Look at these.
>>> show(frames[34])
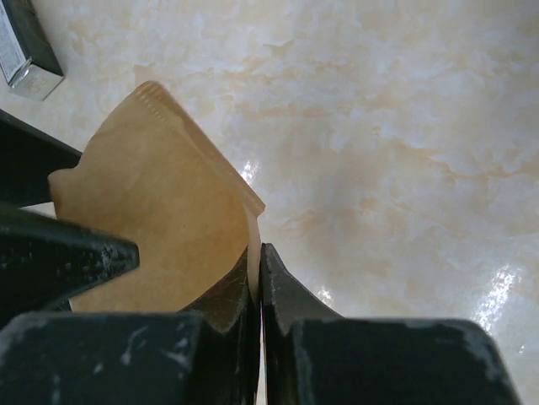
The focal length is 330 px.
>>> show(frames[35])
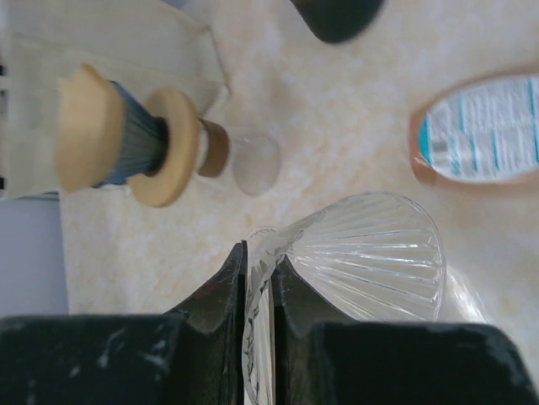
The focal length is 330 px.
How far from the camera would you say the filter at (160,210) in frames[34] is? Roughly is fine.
approx. 5 in
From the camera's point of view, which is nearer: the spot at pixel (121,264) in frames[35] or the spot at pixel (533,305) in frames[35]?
the spot at pixel (533,305) in frames[35]
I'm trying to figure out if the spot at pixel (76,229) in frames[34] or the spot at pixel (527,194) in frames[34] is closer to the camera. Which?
the spot at pixel (76,229) in frames[34]
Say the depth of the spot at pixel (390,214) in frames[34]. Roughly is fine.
approx. 10 in
